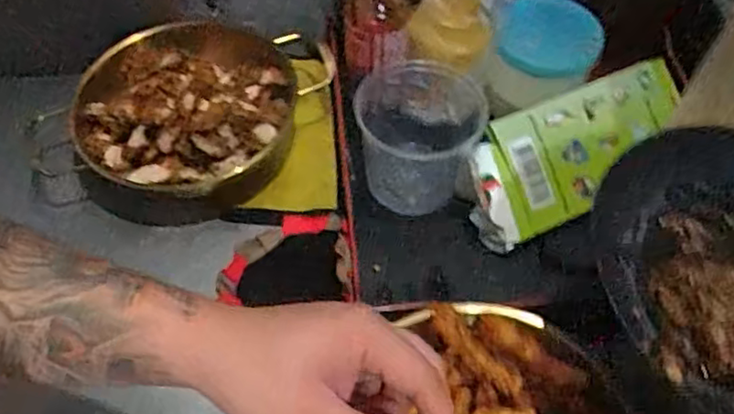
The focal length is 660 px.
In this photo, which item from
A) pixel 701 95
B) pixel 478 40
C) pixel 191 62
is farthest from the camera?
pixel 191 62

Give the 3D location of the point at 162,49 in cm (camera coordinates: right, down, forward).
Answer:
(-21.5, -16.5, 69.2)

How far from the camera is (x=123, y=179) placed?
62.7 centimetres

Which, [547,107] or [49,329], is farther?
[547,107]

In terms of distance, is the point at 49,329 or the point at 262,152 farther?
the point at 262,152

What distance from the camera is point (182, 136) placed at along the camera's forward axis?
631 mm

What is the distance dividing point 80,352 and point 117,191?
33.1cm

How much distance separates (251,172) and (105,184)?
14.3 centimetres

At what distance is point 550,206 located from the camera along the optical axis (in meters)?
0.604

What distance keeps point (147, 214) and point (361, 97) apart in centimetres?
24.1

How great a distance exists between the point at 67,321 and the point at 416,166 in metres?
0.367

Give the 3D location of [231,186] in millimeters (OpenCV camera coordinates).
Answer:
(-130, -20, 630)

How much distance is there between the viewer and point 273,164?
26.15 inches

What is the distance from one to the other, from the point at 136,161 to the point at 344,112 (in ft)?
0.685

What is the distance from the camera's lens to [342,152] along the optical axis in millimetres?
662

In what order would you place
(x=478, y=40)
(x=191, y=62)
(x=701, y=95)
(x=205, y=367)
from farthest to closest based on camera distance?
(x=191, y=62), (x=478, y=40), (x=701, y=95), (x=205, y=367)

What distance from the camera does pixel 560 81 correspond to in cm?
62.5

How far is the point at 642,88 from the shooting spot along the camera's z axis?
2.087 feet

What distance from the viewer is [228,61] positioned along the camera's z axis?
71.9 cm

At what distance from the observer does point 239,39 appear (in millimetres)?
728

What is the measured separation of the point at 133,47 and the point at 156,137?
12.1 cm

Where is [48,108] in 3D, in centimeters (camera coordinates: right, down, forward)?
(-32.3, -10.0, 66.9)

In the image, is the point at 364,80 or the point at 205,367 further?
the point at 364,80
